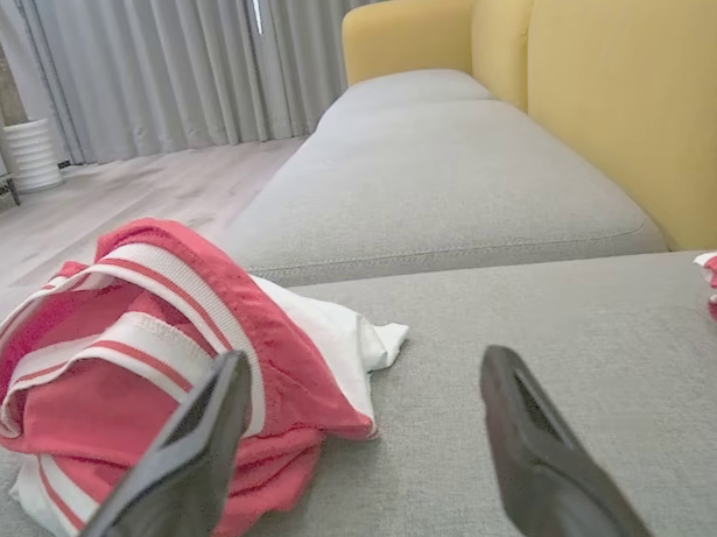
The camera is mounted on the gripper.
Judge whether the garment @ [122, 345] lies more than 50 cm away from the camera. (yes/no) No.
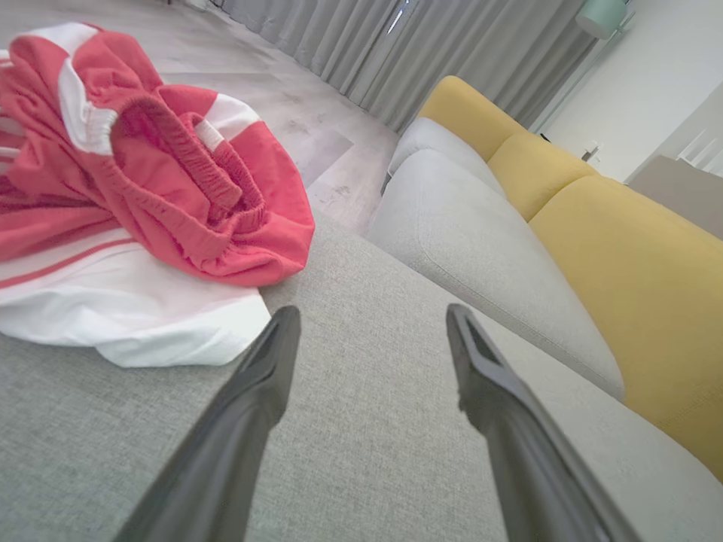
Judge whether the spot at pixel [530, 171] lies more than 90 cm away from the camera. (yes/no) Yes.
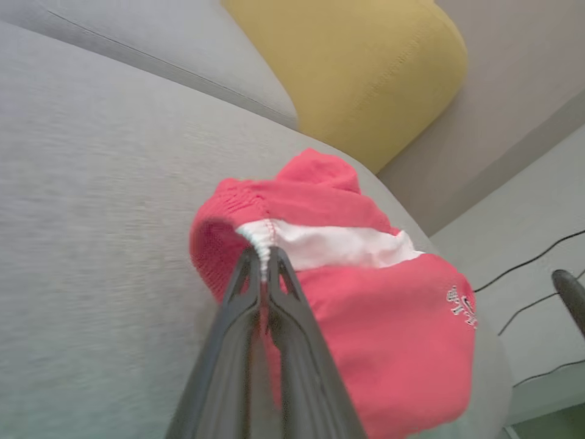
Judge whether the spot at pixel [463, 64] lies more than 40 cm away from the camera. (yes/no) Yes.
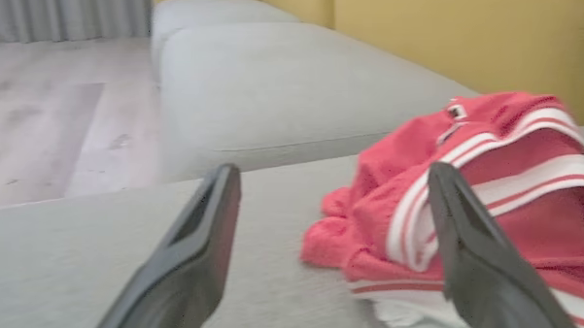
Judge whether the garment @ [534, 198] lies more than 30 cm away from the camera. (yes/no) No.
